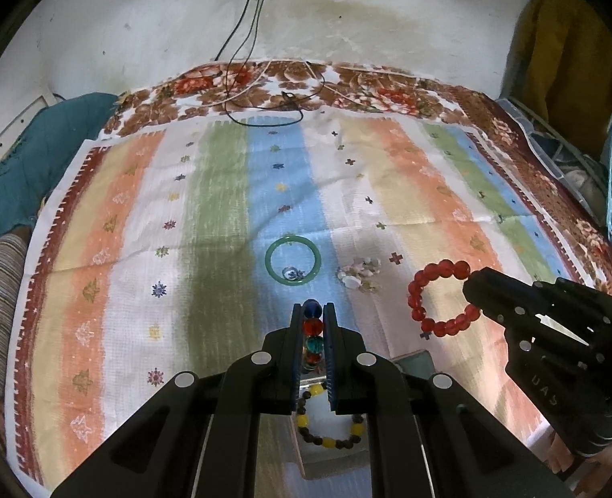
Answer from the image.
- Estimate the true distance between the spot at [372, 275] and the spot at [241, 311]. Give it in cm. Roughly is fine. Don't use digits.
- seventeen centimetres
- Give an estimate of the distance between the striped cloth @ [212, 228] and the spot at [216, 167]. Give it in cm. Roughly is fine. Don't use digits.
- fifteen centimetres
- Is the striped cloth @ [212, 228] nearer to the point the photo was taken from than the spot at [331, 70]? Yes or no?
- yes
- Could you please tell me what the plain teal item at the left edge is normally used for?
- Resting or cushioning the head or body
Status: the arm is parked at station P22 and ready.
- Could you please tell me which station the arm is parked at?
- The arm is parked at station P22.
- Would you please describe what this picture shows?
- A black gripper reaches over a table covered with a striped, patterned cloth, where several pieces of beaded jewellery and a green ring are set out.
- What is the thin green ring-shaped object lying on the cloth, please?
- A bangle
